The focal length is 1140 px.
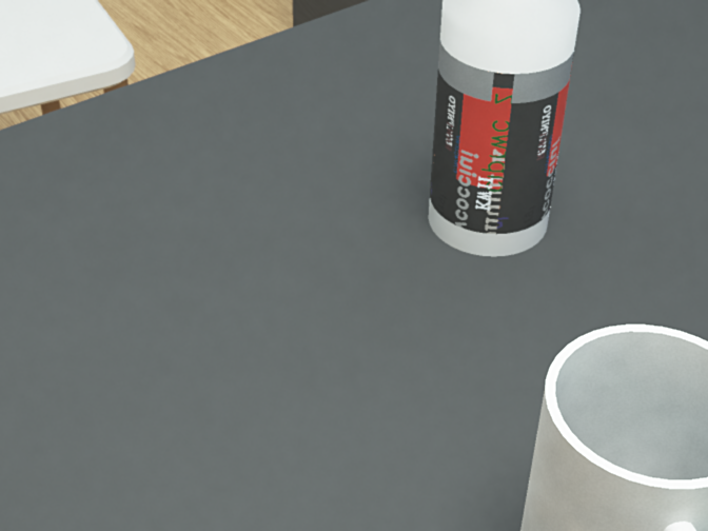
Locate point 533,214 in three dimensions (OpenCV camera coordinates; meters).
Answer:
(0.093, -0.026, 0.591)

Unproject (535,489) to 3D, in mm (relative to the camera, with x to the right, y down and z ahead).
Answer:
(62, 77, 392)

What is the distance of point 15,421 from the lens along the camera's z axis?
0.51 metres

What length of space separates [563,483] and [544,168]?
23.9 centimetres

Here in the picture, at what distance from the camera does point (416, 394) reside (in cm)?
52.4

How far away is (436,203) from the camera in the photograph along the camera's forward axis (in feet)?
1.98

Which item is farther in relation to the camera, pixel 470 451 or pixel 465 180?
pixel 465 180

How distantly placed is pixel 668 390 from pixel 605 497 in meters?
0.07

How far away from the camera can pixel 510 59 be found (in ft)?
1.72

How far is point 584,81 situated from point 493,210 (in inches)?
7.72

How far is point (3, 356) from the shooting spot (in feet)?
1.77

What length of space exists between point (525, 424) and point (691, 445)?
0.11 meters

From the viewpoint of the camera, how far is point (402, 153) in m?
0.67

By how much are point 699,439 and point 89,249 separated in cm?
33.3

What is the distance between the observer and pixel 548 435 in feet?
1.22

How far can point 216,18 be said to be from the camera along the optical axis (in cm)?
226.9

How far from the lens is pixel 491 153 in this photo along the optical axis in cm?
55.9

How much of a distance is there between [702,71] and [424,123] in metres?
0.20

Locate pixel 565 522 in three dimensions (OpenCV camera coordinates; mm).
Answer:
(69, 84, 376)
